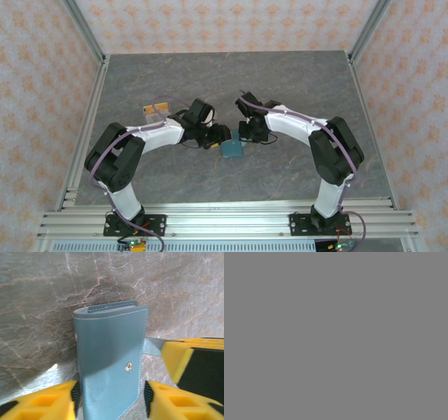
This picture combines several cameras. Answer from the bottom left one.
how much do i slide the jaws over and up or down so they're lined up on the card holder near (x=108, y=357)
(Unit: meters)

0.002m to the left, then 0.013m up.

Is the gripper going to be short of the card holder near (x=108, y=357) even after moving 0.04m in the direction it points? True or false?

False.

